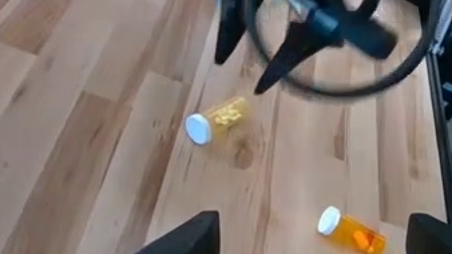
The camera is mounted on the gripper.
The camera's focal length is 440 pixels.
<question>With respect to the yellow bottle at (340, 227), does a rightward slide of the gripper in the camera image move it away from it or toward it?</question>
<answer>Toward it.</answer>
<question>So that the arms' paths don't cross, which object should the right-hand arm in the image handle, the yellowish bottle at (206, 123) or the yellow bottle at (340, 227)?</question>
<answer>The yellow bottle.</answer>
